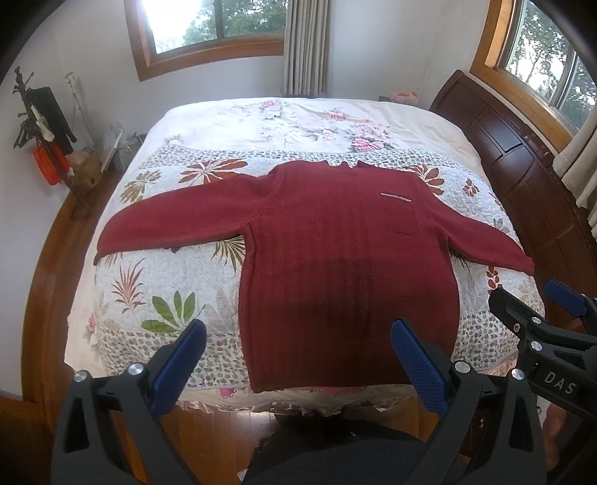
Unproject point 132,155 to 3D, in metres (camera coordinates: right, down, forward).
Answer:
(-1.647, -0.951, 1.676)

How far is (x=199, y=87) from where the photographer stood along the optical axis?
1450mm

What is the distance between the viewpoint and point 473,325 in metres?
0.435

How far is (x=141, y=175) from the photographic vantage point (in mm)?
506

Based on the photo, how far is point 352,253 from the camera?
1.339 ft

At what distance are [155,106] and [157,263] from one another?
6.665 feet

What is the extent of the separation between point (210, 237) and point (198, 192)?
0.422ft

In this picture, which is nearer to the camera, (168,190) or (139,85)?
(168,190)

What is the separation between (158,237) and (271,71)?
1.789m

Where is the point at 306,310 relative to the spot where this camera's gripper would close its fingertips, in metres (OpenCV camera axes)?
(0.014, 0.066, 0.249)

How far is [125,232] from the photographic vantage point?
15.40 inches

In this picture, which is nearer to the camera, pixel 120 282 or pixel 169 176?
pixel 120 282

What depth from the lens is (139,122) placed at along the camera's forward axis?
156.7 centimetres

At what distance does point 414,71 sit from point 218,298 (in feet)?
7.471

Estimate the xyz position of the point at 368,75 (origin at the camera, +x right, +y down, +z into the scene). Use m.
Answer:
(0.609, -1.518, 1.467)

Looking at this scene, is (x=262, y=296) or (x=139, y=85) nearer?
(x=262, y=296)

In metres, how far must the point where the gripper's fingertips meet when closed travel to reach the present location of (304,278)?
0.261

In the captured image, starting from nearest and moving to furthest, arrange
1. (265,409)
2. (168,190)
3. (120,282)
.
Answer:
1. (120,282)
2. (168,190)
3. (265,409)

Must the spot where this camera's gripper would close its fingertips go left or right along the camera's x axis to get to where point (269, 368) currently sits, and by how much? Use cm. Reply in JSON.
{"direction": "left", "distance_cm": 5.5}

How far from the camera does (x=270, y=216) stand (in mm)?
445

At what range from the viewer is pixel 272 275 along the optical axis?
39.6 cm

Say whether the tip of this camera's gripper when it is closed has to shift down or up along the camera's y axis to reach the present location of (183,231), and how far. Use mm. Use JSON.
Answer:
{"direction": "up", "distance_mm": 75}

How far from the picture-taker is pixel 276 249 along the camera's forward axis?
1.352 feet

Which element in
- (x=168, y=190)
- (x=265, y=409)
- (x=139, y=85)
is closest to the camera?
(x=168, y=190)

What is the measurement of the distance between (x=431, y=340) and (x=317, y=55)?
6.238ft

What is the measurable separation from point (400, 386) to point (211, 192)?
0.686 m

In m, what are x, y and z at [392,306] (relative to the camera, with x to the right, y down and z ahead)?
(0.172, 0.100, 0.385)
